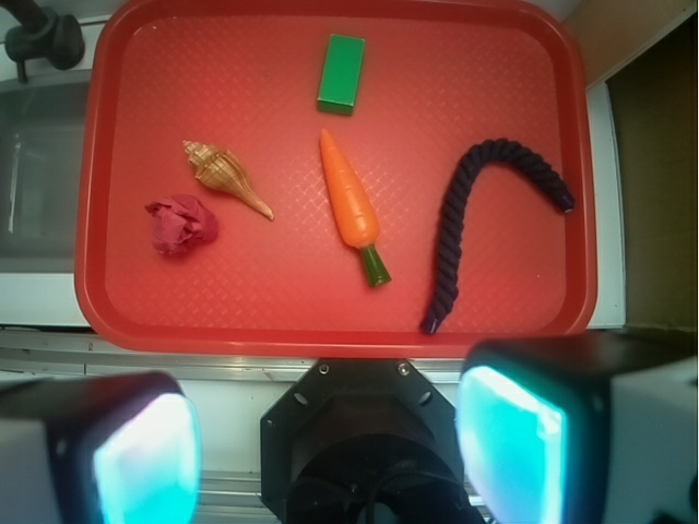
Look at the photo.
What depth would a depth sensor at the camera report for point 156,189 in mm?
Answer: 287 millimetres
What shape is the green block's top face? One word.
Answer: Rectangular
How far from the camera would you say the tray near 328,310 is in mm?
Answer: 286 millimetres
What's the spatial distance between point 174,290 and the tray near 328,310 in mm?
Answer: 123 millimetres
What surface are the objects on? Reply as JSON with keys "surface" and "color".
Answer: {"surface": "tray", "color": "red"}
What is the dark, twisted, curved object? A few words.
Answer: A piece of rope
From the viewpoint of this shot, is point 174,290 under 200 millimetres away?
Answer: No
